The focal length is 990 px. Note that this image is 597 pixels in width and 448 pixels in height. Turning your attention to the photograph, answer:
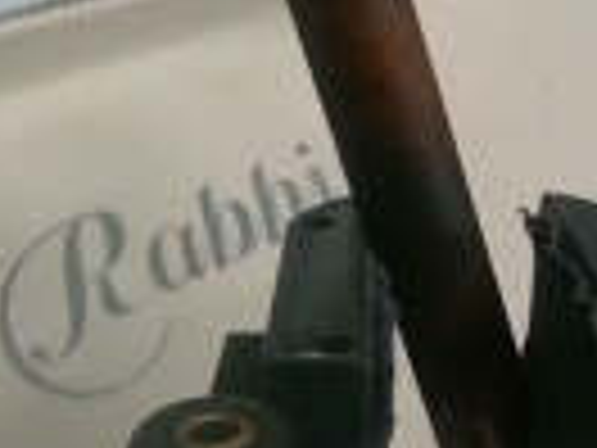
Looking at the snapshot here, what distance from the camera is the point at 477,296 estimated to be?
93 mm

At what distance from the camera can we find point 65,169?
0.19 meters

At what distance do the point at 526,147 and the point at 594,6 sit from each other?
0.07m

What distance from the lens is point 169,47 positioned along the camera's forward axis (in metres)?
0.21

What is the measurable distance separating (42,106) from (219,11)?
0.05 m

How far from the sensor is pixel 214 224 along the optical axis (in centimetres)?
19.2

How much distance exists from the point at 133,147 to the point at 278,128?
33 millimetres

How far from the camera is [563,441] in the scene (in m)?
0.09

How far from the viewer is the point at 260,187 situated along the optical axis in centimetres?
20.1

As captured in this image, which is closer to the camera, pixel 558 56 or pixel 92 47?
pixel 92 47

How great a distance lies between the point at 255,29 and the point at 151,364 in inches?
3.44

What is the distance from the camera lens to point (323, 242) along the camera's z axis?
9.7 centimetres

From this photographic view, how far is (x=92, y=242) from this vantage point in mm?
180

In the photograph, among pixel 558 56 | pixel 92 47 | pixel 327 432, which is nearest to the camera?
pixel 327 432

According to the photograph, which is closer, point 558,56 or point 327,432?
point 327,432

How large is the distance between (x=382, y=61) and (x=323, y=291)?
0.02 meters

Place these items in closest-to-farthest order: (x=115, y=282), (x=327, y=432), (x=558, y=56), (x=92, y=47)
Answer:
1. (x=327, y=432)
2. (x=115, y=282)
3. (x=92, y=47)
4. (x=558, y=56)

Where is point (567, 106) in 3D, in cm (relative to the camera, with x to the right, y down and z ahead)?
(7.0, -3.1, 25.3)

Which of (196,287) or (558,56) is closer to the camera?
(196,287)

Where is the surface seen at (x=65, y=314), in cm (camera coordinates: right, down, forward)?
(-3.9, 1.6, 17.1)

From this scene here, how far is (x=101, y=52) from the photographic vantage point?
0.657 ft

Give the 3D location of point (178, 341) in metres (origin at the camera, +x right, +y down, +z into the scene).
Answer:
(-0.021, 0.021, 0.176)

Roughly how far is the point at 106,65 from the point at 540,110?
0.11 metres
